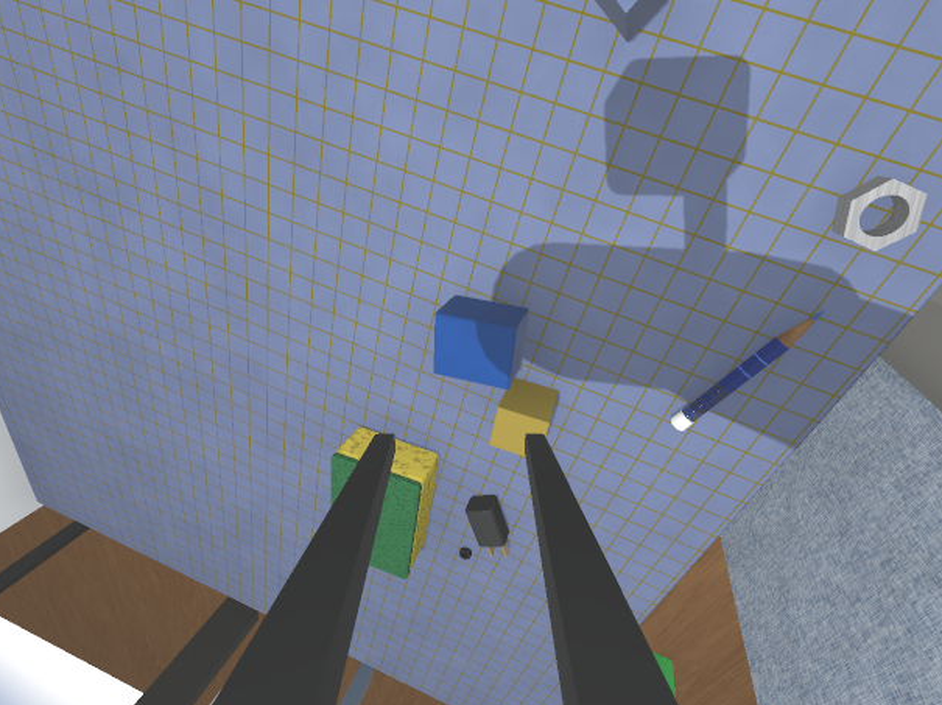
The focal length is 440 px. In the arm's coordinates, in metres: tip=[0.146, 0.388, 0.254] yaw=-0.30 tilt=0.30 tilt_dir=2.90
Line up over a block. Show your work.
Block: pixel (480, 341)
Where the gripper would land: (558, 262)
Error right in the image: about -0.035 m
Error up in the image: about -0.038 m
Image right, in the arm's axes = (cos(yaw), sin(yaw)) = (cos(-0.30), sin(-0.30)) = (0.955, -0.296)
Image up, in the arm's axes = (-sin(yaw), cos(yaw)) = (0.296, 0.955)
Move = error right * image right + error up * image up = -0.035 * (0.955, -0.296) + (-0.038) * (0.296, 0.955) = (-0.045, -0.026) m
Goal = tip + move = (0.146, 0.388) + (-0.045, -0.026) = (0.101, 0.362) m
Distance to move = sqrt((-0.045)^2 + (-0.026)^2) = 0.052 m
Lined up before the move (within 0.02 m)? 0.052 >= 0.02, so no
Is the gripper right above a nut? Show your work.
Nut: pixel (892, 226)
Where the gripper would land: (558, 262)
Error right in the image: about 0.143 m
Error up in the image: about 0.031 m
Image right, in the arm's axes = (cos(yaw), sin(yaw)) = (cos(-0.30), sin(-0.30)) = (0.955, -0.296)
Image up, in the arm's axes = (-sin(yaw), cos(yaw)) = (0.296, 0.955)
Move = error right * image right + error up * image up = 0.143 * (0.955, -0.296) + 0.031 * (0.296, 0.955) = (0.146, -0.013) m
Goal = tip + move = (0.146, 0.388) + (0.146, -0.013) = (0.292, 0.375) m
Distance to move = sqrt(0.146^2 + (-0.013)^2) = 0.147 m
Lined up (within 0.02 m)? 0.147 >= 0.02, so no
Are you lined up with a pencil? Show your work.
Pencil: pixel (741, 374)
Where the gripper would land: (558, 262)
Error right in the image: about 0.105 m
Error up in the image: about -0.048 m
Image right, in the arm's axes = (cos(yaw), sin(yaw)) = (cos(-0.30), sin(-0.30)) = (0.955, -0.296)
Image up, in the arm's axes = (-sin(yaw), cos(yaw)) = (0.296, 0.955)
Move = error right * image right + error up * image up = 0.105 * (0.955, -0.296) + (-0.048) * (0.296, 0.955) = (0.086, -0.077) m
Goal = tip + move = (0.146, 0.388) + (0.086, -0.077) = (0.232, 0.311) m
Distance to move = sqrt(0.086^2 + (-0.077)^2) = 0.115 m
Lined up (within 0.02 m)? 0.115 >= 0.02, so no
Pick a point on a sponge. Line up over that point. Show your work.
Sponge: pixel (399, 503)
Where the gripper would land: (558, 262)
Error right in the image: about -0.093 m
Error up in the image: about -0.173 m
Image right, in the arm's axes = (cos(yaw), sin(yaw)) = (cos(-0.30), sin(-0.30)) = (0.955, -0.296)
Image up, in the arm's axes = (-sin(yaw), cos(yaw)) = (0.296, 0.955)
Move = error right * image right + error up * image up = -0.093 * (0.955, -0.296) + (-0.173) * (0.296, 0.955) = (-0.140, -0.138) m
Goal = tip + move = (0.146, 0.388) + (-0.140, -0.138) = (0.006, 0.250) m
Distance to move = sqrt((-0.140)^2 + (-0.138)^2) = 0.197 m
Lined up before the move (within 0.02 m)? 0.197 >= 0.02, so no
